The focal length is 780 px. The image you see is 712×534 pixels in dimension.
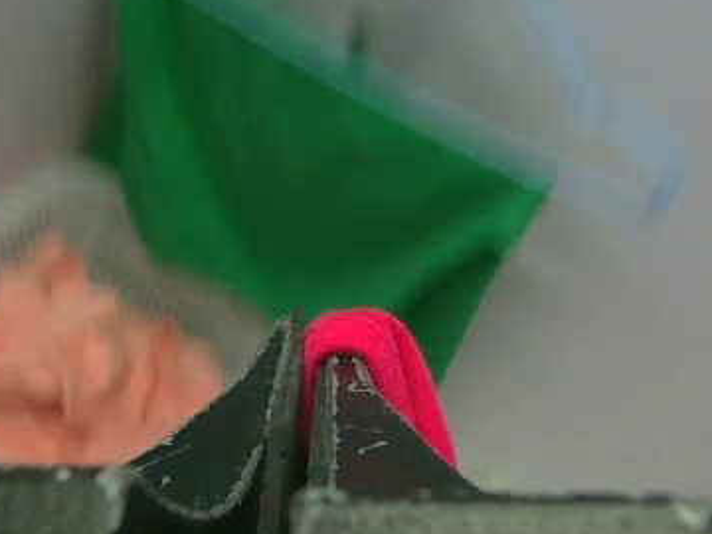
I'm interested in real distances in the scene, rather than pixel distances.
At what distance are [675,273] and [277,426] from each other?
0.514 meters

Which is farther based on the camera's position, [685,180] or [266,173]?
[266,173]

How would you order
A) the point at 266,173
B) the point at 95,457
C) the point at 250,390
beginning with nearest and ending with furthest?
1. the point at 250,390
2. the point at 266,173
3. the point at 95,457

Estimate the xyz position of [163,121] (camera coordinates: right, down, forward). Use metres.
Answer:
(-0.144, -0.109, 0.574)

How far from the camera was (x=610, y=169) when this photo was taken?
0.525 m

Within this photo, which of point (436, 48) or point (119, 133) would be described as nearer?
point (436, 48)

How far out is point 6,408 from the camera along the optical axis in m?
0.587

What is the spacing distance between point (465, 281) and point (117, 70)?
0.349m

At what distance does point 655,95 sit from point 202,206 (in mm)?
336

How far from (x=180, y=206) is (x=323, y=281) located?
0.129 m

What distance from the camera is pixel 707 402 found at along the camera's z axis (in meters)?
0.601

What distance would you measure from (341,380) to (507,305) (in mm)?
535

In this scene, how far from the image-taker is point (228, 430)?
92 millimetres

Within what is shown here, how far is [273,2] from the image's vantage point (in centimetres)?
55.7

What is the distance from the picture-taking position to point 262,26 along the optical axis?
0.496 metres

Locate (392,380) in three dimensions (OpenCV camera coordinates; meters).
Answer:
(0.006, 0.019, 0.129)

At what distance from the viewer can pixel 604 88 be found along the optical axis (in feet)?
1.621

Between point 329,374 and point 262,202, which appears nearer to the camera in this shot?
point 329,374

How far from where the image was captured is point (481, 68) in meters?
0.526

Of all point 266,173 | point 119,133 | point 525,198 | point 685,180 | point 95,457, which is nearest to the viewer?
point 525,198

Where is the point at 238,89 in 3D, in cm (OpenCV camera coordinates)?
(-8.1, -12.2, 52.9)

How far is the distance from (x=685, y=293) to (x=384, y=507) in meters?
0.572

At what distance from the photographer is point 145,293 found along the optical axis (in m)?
0.702
